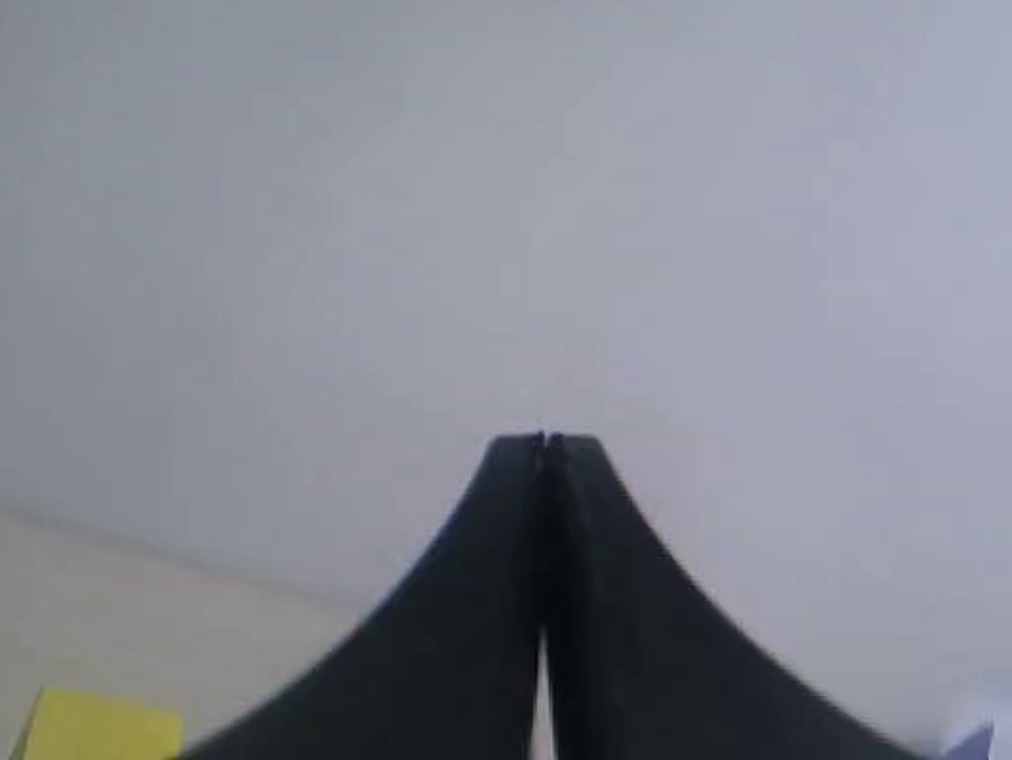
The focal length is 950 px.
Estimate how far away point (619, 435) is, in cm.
73.9
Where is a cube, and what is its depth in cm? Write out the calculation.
Pixel: (99, 729)
Edge pixels: (26, 724), (183, 724)
Apparent size = 183 - 26 = 157 px
True size ≈ 6.4 cm
Depth = focal length * true size / apparent size = 950 * 6.4 / 157 = 38.7 cm
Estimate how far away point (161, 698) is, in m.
0.522
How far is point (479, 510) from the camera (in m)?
0.094
